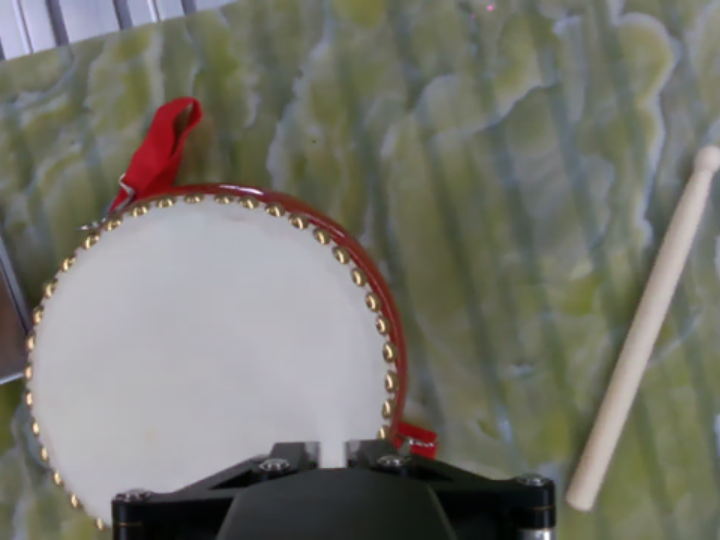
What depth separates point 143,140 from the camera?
15.99 inches

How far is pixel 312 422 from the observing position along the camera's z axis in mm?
296

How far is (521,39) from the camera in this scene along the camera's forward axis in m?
0.414

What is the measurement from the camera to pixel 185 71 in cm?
40.8

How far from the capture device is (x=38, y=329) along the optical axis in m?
0.298

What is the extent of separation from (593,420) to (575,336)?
0.052m

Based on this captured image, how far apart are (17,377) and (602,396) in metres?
0.348

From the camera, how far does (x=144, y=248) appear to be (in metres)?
0.295

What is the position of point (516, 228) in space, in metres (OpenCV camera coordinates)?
(0.095, -0.025, 0.413)

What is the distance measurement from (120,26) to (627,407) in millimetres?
377

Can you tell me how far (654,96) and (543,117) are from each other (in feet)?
0.222

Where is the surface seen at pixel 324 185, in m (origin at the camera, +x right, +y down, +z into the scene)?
(-0.021, -0.051, 0.410)

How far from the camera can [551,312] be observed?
1.356 ft

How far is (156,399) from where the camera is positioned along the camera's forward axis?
0.961ft

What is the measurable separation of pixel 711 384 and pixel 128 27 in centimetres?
41.2

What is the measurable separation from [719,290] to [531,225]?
0.390 ft

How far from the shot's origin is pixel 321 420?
0.296m

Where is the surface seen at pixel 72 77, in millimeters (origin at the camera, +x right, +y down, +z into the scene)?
(-173, -116, 406)
